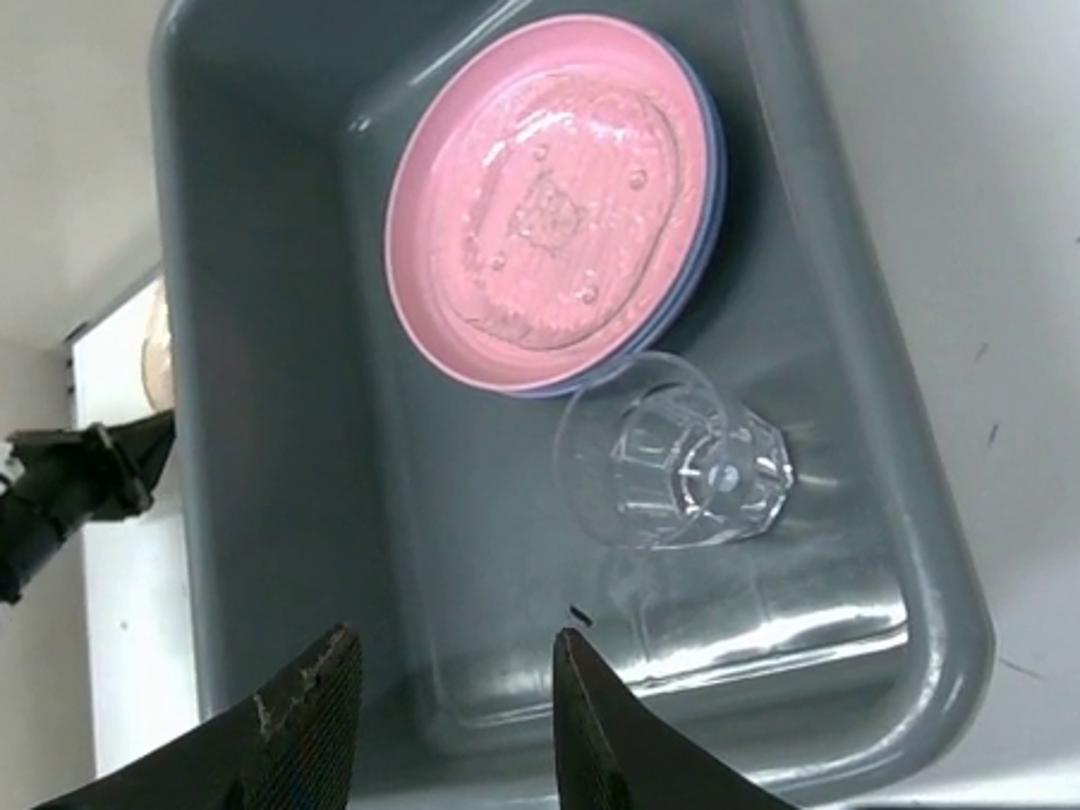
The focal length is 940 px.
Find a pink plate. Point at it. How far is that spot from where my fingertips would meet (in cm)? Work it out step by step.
Where the fingertips would meet: pixel (453, 648), depth ≈ 14.9 cm
Pink plate: pixel (551, 180), depth ≈ 51.0 cm
Forward = object depth - fingertip depth = 51.0 - 14.9 = 36.1 cm
Right of the fingertips ≈ 3.9 cm
Down from the fingertips ≈ -20.8 cm
Straight-line distance = √(forward² + right² + down²) = √(36.1² + 3.9² + (-20.8)²) = 41.8 cm
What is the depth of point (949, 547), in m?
0.26
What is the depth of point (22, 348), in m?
0.95
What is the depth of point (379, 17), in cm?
58.0
